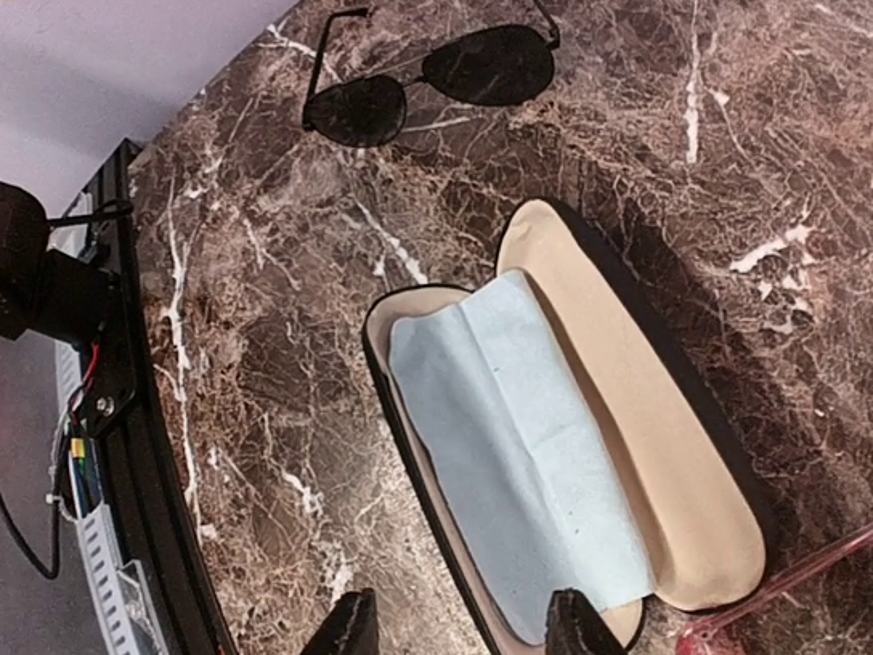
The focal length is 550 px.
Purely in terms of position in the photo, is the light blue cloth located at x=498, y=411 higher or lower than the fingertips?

higher

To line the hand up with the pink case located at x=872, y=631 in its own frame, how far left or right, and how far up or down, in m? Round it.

right by 0.15 m and down by 0.07 m

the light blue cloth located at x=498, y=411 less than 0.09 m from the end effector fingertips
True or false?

false

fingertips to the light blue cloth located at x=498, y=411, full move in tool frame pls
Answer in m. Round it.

right by 0.01 m, down by 0.03 m and forward by 0.12 m

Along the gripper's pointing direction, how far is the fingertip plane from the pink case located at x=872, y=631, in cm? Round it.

2 cm

